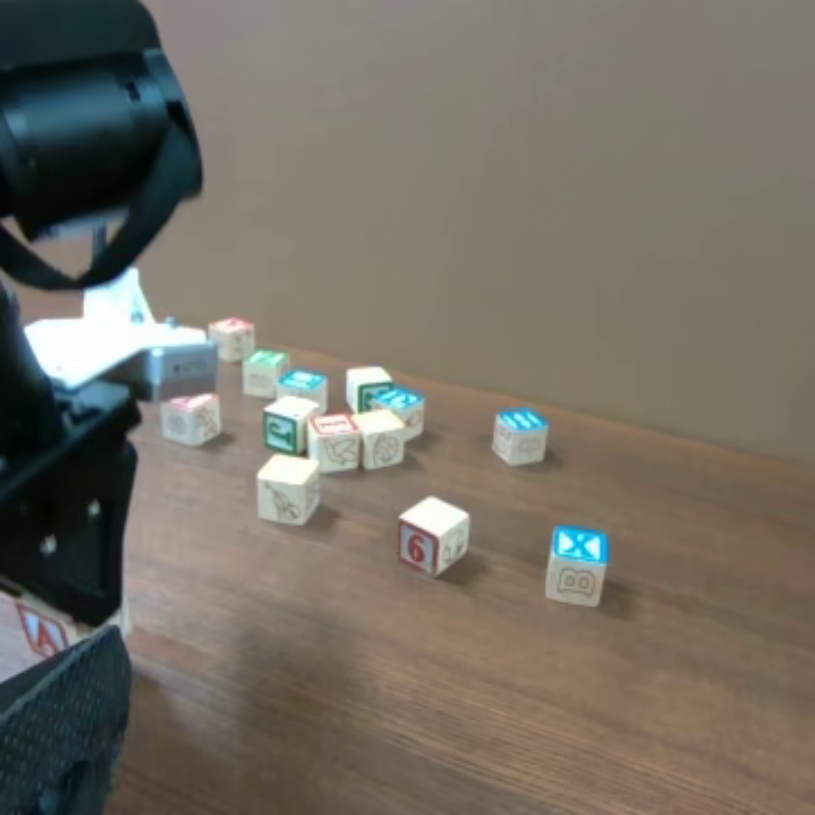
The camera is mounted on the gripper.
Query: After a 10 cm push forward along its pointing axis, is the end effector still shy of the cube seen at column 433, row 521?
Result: yep
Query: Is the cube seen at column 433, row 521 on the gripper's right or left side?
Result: left
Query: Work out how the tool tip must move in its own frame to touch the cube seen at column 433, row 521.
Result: left 3.0 cm / down 16.0 cm / forward 27.7 cm
